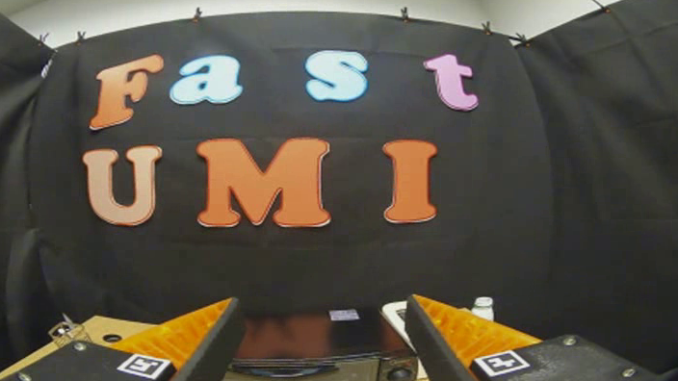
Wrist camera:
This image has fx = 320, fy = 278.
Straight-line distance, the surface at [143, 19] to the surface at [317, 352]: 187 centimeters.
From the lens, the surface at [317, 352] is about 42 centimeters away.
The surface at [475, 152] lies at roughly 98 centimeters from the camera.
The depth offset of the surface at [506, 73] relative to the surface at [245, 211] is 14 centimeters.
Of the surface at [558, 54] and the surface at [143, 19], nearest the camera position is the surface at [558, 54].
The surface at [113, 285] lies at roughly 80 centimeters from the camera.
